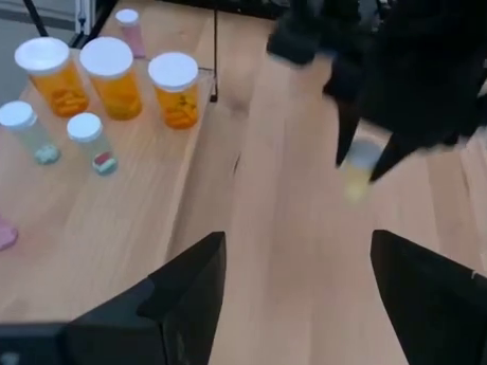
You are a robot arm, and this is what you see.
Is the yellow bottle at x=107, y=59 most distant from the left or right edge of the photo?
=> right
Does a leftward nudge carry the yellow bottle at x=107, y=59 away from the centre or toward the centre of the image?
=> away from the centre
